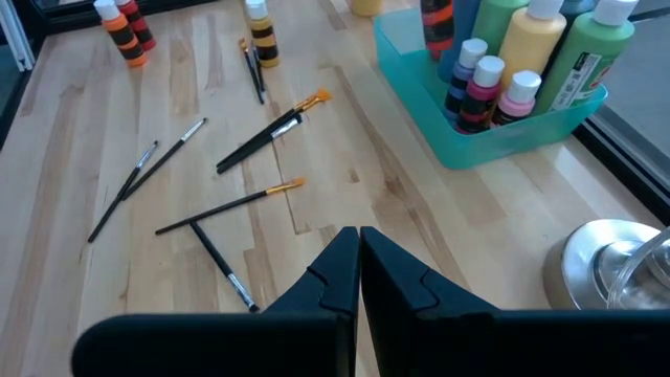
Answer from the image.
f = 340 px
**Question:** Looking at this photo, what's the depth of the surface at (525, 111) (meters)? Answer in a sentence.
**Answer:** The distance from the camera to the surface at (525, 111) is 0.340 meters.

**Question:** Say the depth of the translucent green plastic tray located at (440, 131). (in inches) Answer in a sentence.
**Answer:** The translucent green plastic tray located at (440, 131) is at a depth of 14.9 inches.

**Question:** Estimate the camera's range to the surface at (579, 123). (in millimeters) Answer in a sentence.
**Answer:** The surface at (579, 123) appears at a camera distance of 382 millimeters.

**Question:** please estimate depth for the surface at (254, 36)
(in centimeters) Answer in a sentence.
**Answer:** The estimated depth of the surface at (254, 36) from the camera is 49.4 centimeters.

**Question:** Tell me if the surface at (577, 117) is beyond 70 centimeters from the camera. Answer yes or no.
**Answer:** no

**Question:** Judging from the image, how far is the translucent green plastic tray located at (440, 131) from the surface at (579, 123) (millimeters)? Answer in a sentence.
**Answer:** As the crow flies, the translucent green plastic tray located at (440, 131) to the surface at (579, 123) is 161 millimeters.

